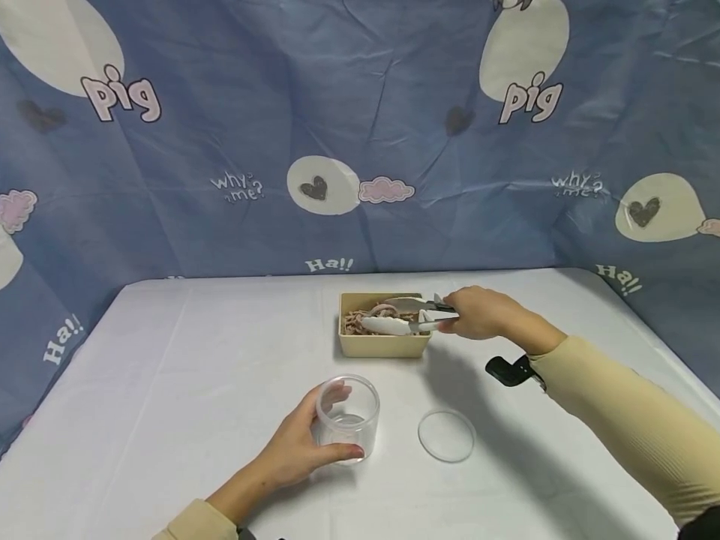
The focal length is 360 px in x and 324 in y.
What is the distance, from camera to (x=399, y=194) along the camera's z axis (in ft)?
1.969

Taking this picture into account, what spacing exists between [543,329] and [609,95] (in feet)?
1.469

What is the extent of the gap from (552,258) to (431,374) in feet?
1.381

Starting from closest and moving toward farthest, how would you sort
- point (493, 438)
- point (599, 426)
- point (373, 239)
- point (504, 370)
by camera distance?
point (599, 426) → point (504, 370) → point (493, 438) → point (373, 239)

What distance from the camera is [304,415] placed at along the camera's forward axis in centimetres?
41.8

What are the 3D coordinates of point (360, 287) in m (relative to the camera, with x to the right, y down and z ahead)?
(0.001, 0.040, 0.749)

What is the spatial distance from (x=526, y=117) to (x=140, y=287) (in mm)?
790

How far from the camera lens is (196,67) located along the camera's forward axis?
17.69 inches

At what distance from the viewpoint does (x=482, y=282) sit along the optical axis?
762 millimetres

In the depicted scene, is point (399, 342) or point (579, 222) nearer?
point (399, 342)

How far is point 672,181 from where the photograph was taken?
0.549 m

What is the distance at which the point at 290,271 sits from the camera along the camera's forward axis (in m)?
0.756

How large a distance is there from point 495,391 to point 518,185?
398mm

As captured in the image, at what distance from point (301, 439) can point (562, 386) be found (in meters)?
0.280

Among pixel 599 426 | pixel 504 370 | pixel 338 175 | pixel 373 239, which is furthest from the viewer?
pixel 373 239

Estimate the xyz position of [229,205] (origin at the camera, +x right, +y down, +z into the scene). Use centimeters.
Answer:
(-23.1, -12.6, 62.1)

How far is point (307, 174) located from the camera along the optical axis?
0.575 m

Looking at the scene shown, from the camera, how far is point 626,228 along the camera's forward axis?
0.633 metres

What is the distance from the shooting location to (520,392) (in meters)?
0.555

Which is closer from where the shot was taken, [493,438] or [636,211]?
[493,438]

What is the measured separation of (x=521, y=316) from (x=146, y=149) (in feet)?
1.926

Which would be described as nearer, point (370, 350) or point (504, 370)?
point (504, 370)

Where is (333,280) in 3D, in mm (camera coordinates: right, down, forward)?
(-60, 25, 791)
